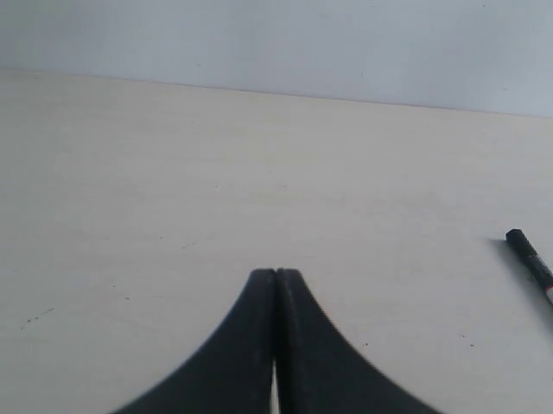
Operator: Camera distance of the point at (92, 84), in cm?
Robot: Approx. 61.7 cm.
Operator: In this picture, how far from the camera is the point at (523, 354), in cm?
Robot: Approx. 31.5 cm.
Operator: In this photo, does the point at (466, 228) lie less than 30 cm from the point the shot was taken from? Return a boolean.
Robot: False
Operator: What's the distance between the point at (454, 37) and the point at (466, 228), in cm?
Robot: Approx. 33.6 cm.
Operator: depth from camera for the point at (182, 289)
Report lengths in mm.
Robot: Approx. 330 mm.
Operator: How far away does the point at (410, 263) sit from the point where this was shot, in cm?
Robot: Approx. 38.3 cm.
